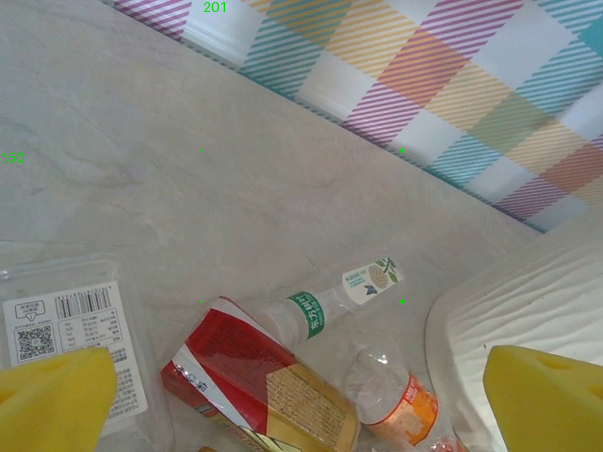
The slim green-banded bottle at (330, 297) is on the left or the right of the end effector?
Right
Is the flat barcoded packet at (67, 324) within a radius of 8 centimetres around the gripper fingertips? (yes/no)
No
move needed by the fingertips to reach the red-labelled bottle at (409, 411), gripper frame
9.2 centimetres right, 19.3 centimetres down, 13.5 centimetres forward
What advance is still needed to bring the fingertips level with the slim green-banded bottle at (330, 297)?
19.5 centimetres
